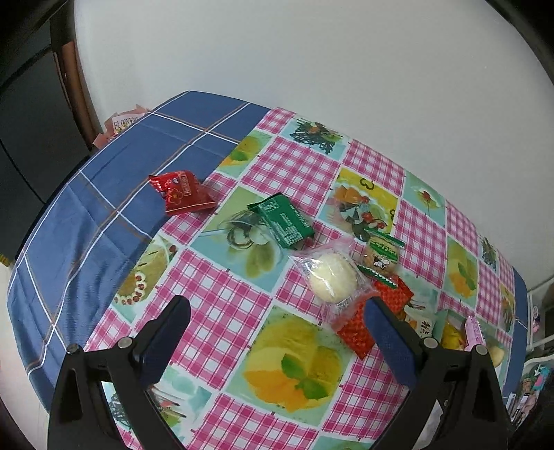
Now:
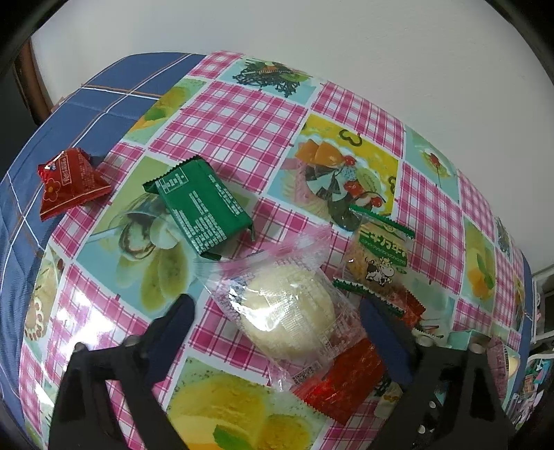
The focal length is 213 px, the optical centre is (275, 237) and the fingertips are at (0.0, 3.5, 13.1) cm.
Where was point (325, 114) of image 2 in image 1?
[351, 167]
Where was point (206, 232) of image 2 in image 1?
[292, 234]
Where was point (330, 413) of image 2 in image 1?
[353, 348]
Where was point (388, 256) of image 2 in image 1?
[386, 254]
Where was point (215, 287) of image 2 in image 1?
[294, 264]
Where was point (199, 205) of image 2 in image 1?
[287, 220]
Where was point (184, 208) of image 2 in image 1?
[278, 221]
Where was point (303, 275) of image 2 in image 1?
[342, 256]
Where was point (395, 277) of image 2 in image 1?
[390, 266]
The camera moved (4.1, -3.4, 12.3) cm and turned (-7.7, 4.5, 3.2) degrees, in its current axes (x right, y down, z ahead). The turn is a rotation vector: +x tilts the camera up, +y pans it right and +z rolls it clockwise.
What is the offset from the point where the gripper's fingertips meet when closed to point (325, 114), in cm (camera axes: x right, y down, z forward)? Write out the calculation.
In image 1: (351, 167)
Lens distortion: too large to triangulate
Estimated depth ≈ 20.7 cm
Right of the camera ≈ 5.6 cm
Down from the camera ≈ -14.0 cm
Offset = (right, down, depth) - fingertips = (5.6, -14.0, 20.7) - (0.0, 3.5, 13.1) = (5.6, -17.5, 7.6) cm
Between the fingers? no
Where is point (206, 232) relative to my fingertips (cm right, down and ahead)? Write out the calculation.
In image 1: (292, 234)
Lens distortion: small
Corrected for the turn = (292, 234) rotated by (7.7, -4.5, -3.2) degrees = (274, 205)
Parallax in x = 274 - 206 = 68 px
Pixels from centre = 274 - 275 = -1 px
Depth = (focal length * move right - pixels from centre * move ahead) / parallax = (213 * 4.1 - (-1) * 12.3) / 68 = (873.3 - (-12.3)) / 68 = 885.6 / 68 = 13.0 cm
Right of the camera ≈ -4.4 cm
Down from the camera ≈ -0.3 cm
Offset = (right, down, depth) - fingertips = (-4.4, -0.3, 13.0) - (0.0, 3.5, 13.1) = (-4.4, -3.8, -0.1) cm
Between the fingers? no
